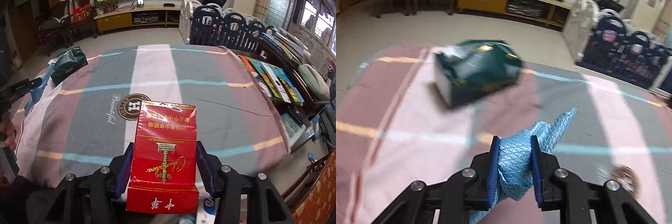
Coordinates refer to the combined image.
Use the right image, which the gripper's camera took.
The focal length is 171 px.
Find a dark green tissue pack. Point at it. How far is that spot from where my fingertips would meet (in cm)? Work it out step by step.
Where the fingertips would meet: pixel (513, 143), depth ≈ 13.1 cm
Dark green tissue pack: pixel (476, 71), depth ≈ 27.3 cm
Forward = object depth - fingertip depth = 27.3 - 13.1 = 14.2 cm
Right of the fingertips ≈ -6.0 cm
Down from the fingertips ≈ -7.9 cm
Straight-line distance = √(forward² + right² + down²) = √(14.2² + (-6.0)² + (-7.9)²) = 17.3 cm
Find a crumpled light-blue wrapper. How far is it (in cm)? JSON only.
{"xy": [515, 170], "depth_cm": 10.8}
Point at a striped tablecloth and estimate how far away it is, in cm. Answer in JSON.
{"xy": [410, 142], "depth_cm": 21.4}
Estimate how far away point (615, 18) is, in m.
1.182
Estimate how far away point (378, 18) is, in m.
1.640
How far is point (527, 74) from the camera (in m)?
0.401
